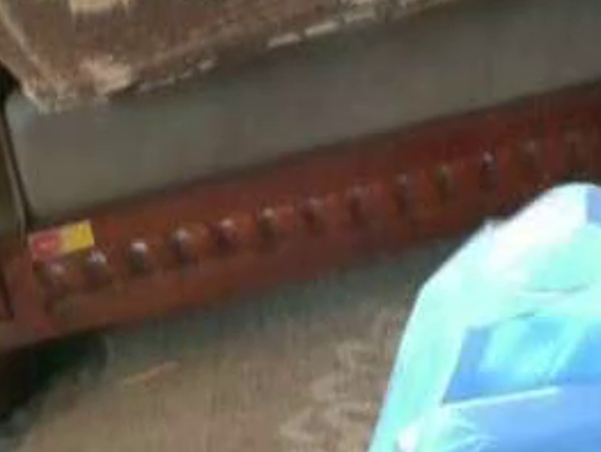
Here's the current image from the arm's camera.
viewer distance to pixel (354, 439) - 25 inches.
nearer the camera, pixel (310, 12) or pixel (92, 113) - Pixel (310, 12).
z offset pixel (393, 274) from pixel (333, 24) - 10 inches.
